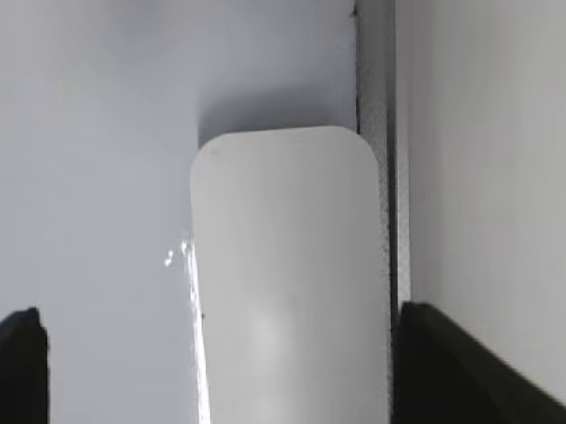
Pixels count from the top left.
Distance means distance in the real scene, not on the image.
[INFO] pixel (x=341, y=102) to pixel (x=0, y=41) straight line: 0.106 metres
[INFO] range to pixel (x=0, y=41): 0.204 metres
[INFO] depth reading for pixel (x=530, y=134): 0.215 metres
